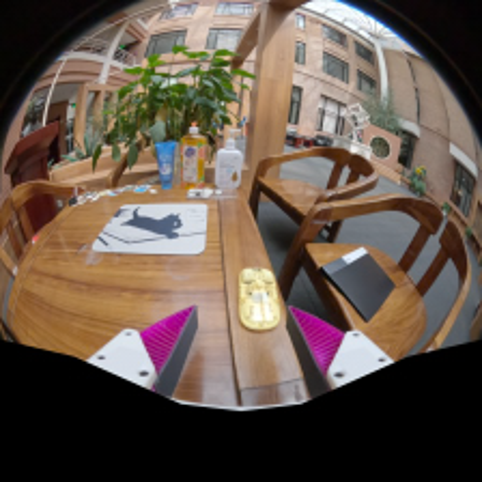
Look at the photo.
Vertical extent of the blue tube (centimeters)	15
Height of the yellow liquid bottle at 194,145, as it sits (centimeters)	17
